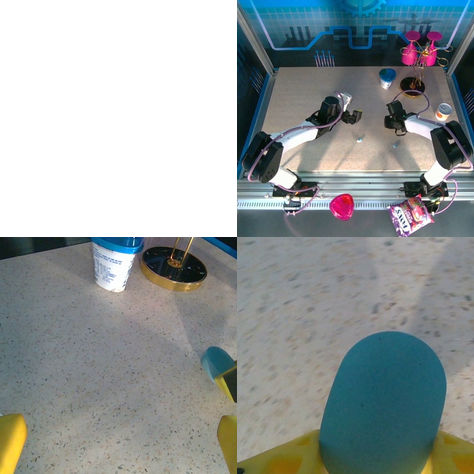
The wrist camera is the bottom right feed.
**Question:** Is the teal charging case at (384, 409) in front of the point at (259, 386), as seen from the camera?
**Answer:** yep

**Question:** The point at (244, 376) closer than the point at (433, 397)?
**Answer:** nope

**Question:** Range to the point at (401, 429) in centimeters? Digits only.
**Answer:** 7.7

